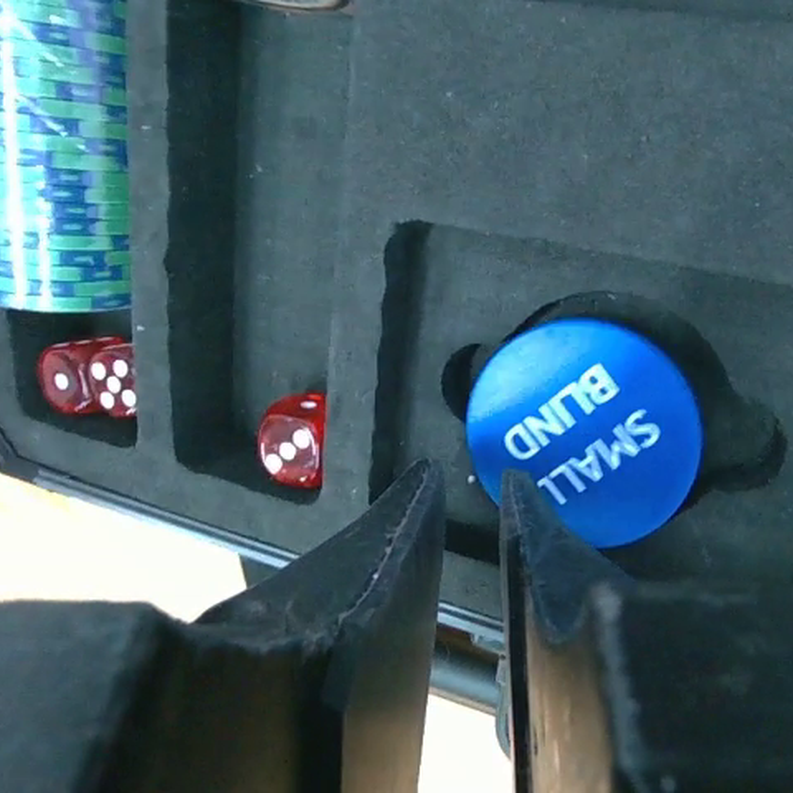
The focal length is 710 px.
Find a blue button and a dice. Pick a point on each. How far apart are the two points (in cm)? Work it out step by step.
Blue button: at (580, 405), depth ≈ 14.5 cm
Dice: at (293, 420), depth ≈ 16.2 cm
Gap in the image plane ≈ 6.4 cm
Depth gap = 16.2 − 14.5 = 1.7 cm
Distance = √(gap in the image plane² + depth gap²) = √(6.4² + 1.7²) = 6.6 cm
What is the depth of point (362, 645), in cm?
6.9
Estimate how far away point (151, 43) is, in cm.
14.2
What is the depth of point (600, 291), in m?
0.139
